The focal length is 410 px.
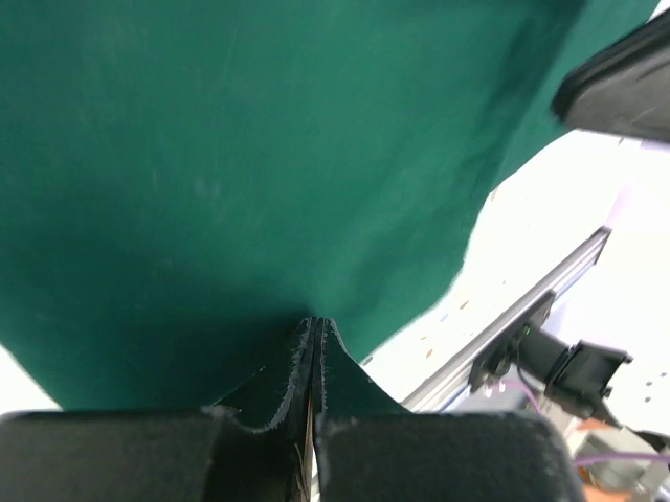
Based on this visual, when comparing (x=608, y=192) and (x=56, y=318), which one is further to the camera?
(x=608, y=192)

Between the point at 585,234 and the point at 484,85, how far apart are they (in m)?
0.517

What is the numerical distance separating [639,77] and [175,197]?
4.89 inches

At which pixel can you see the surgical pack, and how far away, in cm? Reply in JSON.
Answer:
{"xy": [209, 157], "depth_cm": 11.0}

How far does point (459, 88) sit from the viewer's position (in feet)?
0.588

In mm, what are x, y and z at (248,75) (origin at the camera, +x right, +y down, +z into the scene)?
(-25, -48, 108)

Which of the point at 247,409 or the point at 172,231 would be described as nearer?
the point at 247,409

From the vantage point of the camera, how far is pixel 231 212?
0.122 meters

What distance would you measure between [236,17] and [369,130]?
0.209ft

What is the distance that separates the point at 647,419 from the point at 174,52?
1.731ft

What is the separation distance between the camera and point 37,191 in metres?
0.087

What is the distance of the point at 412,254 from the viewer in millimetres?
223

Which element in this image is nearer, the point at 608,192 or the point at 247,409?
the point at 247,409

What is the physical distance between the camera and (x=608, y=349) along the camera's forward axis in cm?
49.0

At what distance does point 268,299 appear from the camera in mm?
147

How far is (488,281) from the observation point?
0.415 meters

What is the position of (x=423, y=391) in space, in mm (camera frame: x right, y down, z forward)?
(87, 146, 434)

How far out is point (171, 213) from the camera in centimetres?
10.9
